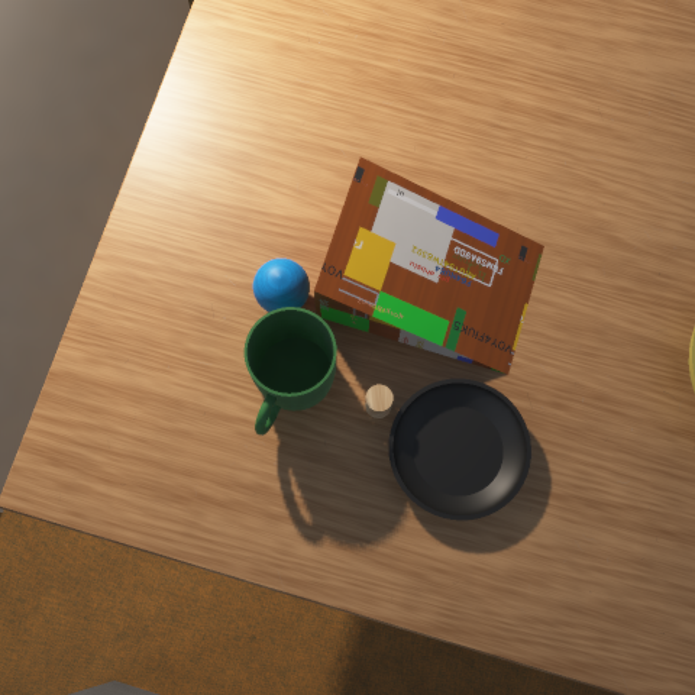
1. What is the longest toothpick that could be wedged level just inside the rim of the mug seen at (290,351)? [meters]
0.080 metres.
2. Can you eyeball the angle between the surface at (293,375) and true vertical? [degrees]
90 deg.
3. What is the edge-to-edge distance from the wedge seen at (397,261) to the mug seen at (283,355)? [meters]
0.020 metres.
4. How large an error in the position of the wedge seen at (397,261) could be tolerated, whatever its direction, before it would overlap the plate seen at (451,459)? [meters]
0.022 metres.
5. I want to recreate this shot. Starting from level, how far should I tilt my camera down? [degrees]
75 deg.
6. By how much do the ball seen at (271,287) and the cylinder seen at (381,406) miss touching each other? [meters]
0.108 metres.
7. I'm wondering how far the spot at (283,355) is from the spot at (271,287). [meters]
0.076 metres.
